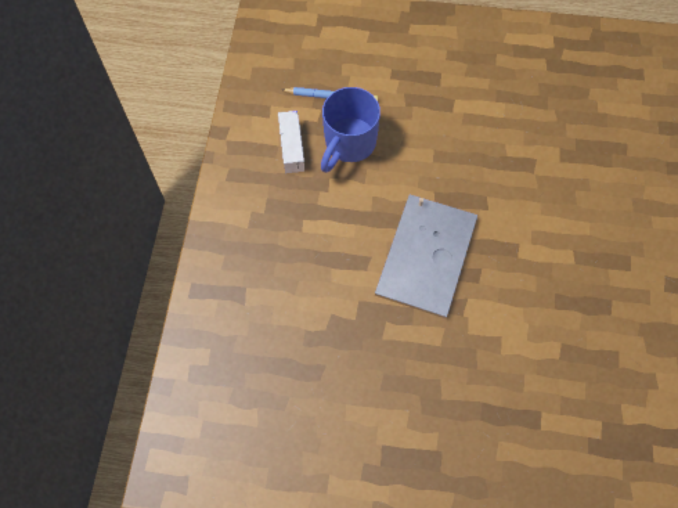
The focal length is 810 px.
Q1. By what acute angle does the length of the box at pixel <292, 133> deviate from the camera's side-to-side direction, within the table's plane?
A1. 83 degrees

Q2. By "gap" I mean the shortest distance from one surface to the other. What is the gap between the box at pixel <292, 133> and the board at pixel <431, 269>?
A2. 14.9 centimeters

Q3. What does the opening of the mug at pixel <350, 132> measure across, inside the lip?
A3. 7.4 centimeters

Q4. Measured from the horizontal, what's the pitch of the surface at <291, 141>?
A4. 0 degrees

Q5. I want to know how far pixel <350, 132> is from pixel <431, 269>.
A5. 23.6 centimeters

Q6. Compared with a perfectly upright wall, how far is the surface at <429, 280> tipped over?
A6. 90 degrees

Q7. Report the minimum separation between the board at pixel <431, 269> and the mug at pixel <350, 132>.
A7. 8.4 centimeters

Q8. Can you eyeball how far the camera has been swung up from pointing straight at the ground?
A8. 23 degrees

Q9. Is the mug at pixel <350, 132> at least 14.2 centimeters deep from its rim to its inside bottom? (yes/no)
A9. no

